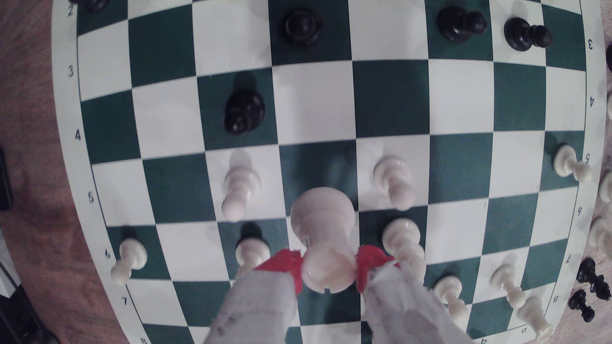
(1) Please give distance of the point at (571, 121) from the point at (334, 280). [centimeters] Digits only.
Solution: 17.8
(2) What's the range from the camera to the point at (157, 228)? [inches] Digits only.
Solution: 7.9
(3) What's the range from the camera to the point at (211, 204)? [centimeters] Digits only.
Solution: 19.8
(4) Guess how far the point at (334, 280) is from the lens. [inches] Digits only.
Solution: 4.2
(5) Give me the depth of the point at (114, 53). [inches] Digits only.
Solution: 6.6
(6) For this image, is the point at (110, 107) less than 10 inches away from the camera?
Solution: yes
